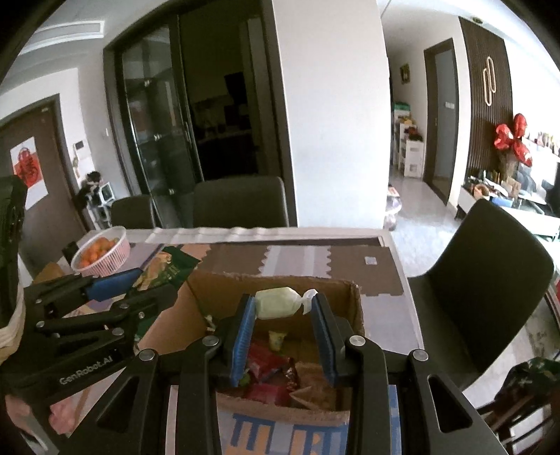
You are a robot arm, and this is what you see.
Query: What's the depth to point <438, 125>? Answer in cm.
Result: I'd say 229.6 centimeters.
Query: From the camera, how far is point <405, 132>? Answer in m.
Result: Estimated at 2.860 meters.
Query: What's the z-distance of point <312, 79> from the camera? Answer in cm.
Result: It's roughly 98.2 centimeters from the lens.
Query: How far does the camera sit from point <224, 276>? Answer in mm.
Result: That's 261 millimeters.
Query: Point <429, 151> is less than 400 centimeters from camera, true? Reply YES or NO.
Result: YES.
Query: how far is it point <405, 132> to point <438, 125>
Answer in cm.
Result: I'd say 63.1 centimeters.
